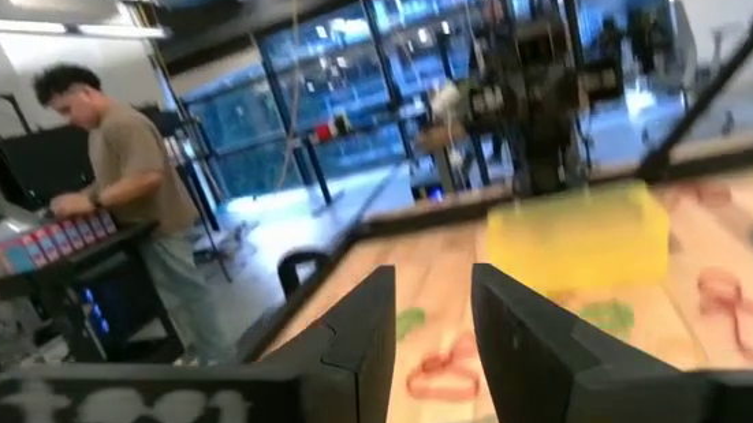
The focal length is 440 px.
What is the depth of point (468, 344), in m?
0.441
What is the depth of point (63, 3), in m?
3.741
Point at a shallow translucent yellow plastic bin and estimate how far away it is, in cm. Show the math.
Position in the image: (580, 239)
Opposite edges: (486, 247), (669, 230)
Size in pixels = sqrt((669 - 486)**2 + (247 - 230)**2) = 184 px
Real size ~ 20.6 cm
Depth = focal length * real size / size in pixels = 440 * 20.6 / 184 = 49.3 cm
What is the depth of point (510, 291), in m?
0.089
